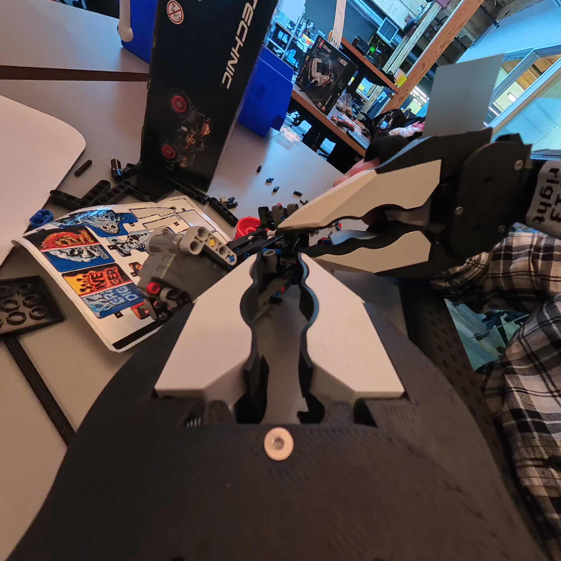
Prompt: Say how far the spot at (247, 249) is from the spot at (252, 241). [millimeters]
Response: Around 10mm.

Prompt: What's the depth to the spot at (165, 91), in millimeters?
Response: Around 196mm.

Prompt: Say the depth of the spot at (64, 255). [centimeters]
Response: Around 14.0cm.

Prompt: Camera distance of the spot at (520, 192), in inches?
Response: Around 6.1in.

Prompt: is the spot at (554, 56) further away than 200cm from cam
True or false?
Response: True.

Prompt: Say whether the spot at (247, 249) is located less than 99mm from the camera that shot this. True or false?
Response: False.

